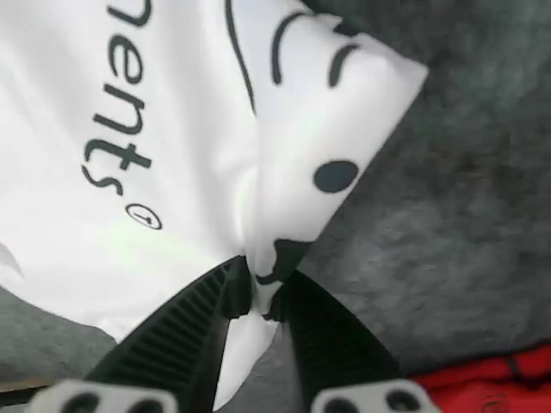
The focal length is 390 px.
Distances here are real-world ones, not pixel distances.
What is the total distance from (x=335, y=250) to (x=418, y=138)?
0.191 ft

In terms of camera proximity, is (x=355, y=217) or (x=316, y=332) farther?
(x=355, y=217)

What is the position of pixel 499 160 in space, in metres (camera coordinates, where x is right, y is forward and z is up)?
(0.078, 0.141, 0.017)

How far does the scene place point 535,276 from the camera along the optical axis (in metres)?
0.165

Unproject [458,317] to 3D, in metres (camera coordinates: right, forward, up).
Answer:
(0.081, 0.180, -0.051)

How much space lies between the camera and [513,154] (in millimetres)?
140

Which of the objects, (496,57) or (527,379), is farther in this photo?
(527,379)

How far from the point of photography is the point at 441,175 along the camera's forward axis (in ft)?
0.480

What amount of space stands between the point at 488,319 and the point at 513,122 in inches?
3.71

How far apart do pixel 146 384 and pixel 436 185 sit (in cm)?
11.9

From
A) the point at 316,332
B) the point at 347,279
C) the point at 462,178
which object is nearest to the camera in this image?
the point at 316,332

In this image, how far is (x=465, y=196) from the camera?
0.491 ft

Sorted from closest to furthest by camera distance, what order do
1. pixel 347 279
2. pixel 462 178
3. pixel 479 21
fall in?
pixel 479 21 → pixel 462 178 → pixel 347 279

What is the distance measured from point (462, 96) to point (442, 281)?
81 mm

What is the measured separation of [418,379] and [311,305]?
0.125m

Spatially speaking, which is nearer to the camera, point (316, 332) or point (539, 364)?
point (316, 332)

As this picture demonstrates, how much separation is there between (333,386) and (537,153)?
0.114 meters

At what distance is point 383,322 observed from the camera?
187 mm

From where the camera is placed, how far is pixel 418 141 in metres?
0.140

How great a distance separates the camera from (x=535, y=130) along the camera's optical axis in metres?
0.135

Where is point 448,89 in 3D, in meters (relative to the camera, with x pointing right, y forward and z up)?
(0.055, 0.131, 0.039)

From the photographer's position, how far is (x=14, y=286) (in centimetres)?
18.8

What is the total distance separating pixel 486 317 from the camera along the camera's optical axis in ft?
0.586
